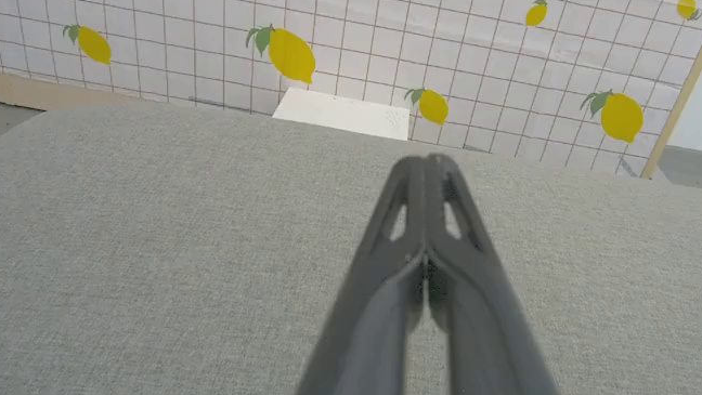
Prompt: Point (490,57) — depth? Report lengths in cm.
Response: 87.1 cm

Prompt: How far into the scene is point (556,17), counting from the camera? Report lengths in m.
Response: 0.816 m

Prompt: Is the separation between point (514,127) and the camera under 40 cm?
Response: No

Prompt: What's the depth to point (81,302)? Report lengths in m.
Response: 0.269 m

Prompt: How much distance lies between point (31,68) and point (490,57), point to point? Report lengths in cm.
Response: 82.2 cm

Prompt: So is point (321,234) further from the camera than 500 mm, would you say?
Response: No

